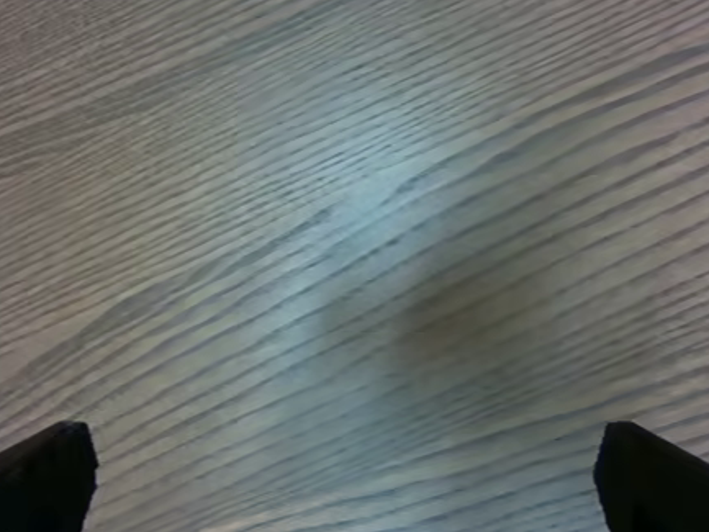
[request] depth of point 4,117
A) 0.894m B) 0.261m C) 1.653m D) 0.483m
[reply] B
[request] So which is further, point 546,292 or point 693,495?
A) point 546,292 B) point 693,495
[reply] A
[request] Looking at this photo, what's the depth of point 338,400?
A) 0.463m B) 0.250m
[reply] B
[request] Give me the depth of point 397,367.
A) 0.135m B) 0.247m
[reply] B
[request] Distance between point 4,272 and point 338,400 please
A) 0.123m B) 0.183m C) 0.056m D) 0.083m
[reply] B
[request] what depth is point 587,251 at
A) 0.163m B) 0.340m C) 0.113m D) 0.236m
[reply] D
